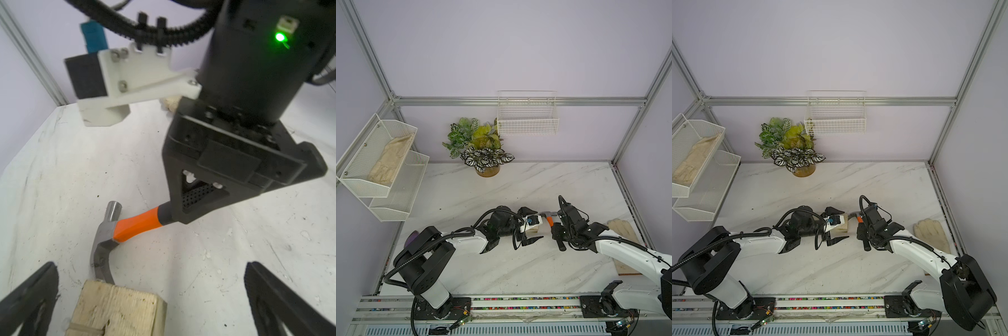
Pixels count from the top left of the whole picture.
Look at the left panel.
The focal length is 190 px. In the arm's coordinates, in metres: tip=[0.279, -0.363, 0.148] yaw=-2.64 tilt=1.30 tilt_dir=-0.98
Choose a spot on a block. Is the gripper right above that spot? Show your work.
Block: pixel (120, 311)
Spot straight below the gripper: (197, 322)
Error right in the picture ≈ -0.061 m
Error up in the picture ≈ 0.005 m
Picture right, in the arm's axes = (cos(yaw), sin(yaw)) = (cos(-2.64), sin(-2.64)) = (-0.877, -0.481)
Picture up, in the arm's axes = (-sin(yaw), cos(yaw)) = (0.481, -0.877)
Move = error right · picture right + error up · picture up = -0.061 · (-0.877, -0.481) + 0.005 · (0.481, -0.877) = (0.056, 0.025) m
Target = tip + move = (0.279, -0.363) + (0.056, 0.025) = (0.335, -0.338) m
Length of the move = √(0.056² + 0.025²) = 0.061 m
Lined up (within 0.02 m)? 0.061 ≥ 0.02, so no
